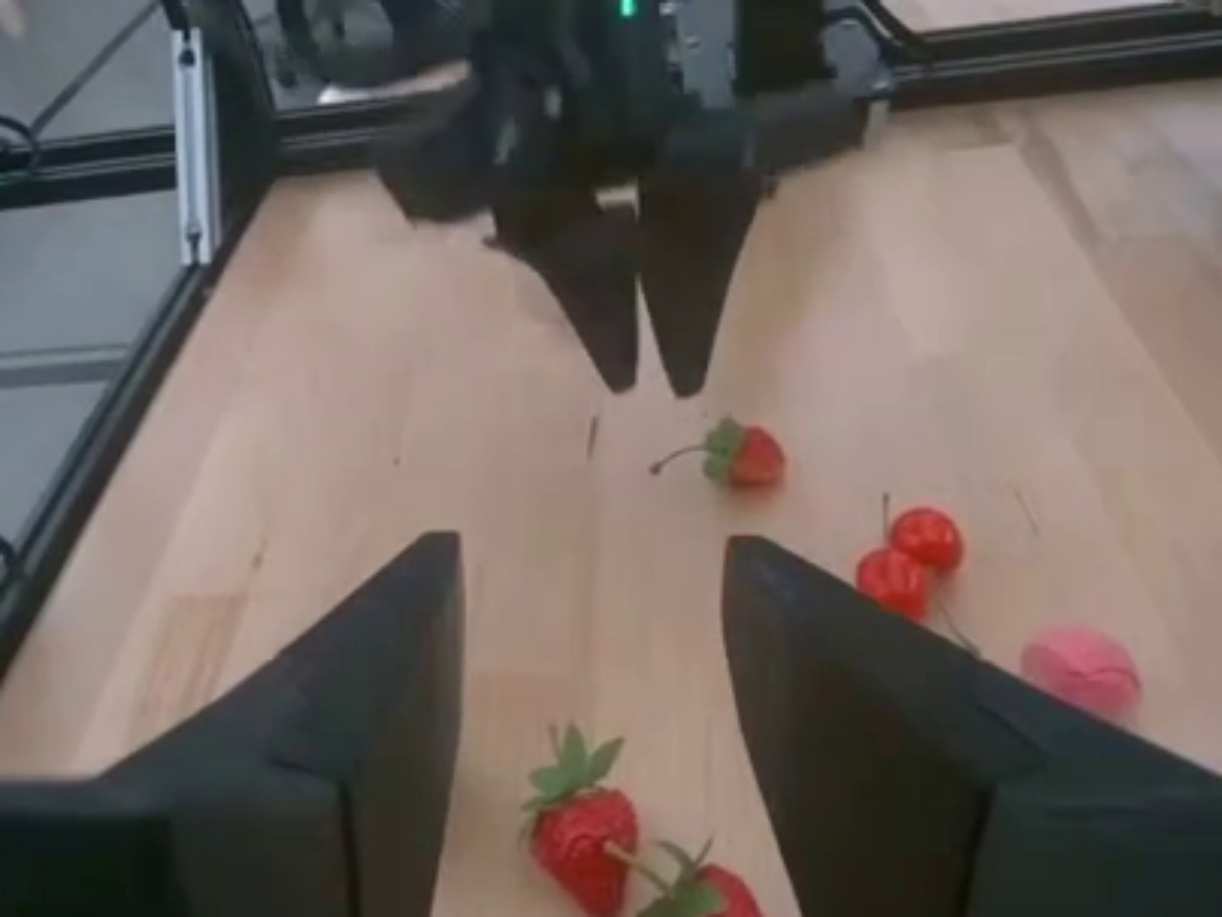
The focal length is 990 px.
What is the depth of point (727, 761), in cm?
31.8
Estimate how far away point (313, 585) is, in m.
0.405
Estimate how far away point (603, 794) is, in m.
0.290
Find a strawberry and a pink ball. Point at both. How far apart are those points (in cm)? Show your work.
Strawberry: at (585, 827), depth: about 28.0 cm
Pink ball: at (1081, 670), depth: about 29.5 cm
Offset across the image: about 15.7 cm
Depth offset = 29.5 - 28.0 = 1.5 cm
Distance = sqrt(offset across the image^2 + depth offset^2) = sqrt(15.7^2 + 1.5^2) = 15.8 cm
